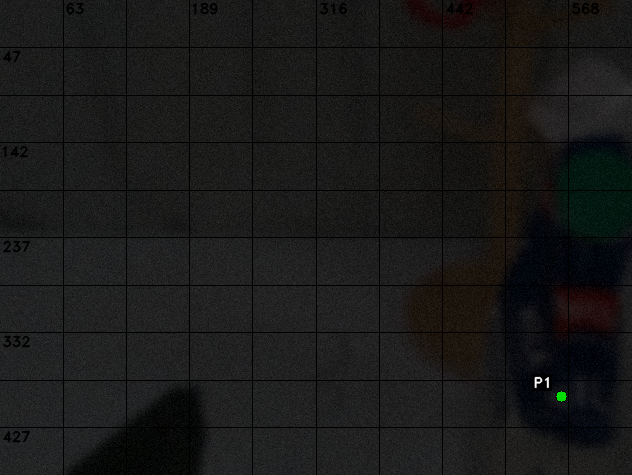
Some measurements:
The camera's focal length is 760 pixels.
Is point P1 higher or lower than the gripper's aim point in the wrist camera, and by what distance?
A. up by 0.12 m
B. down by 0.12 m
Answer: B
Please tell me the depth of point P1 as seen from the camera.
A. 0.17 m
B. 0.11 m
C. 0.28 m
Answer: C
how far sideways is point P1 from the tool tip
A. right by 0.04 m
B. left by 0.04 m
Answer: A
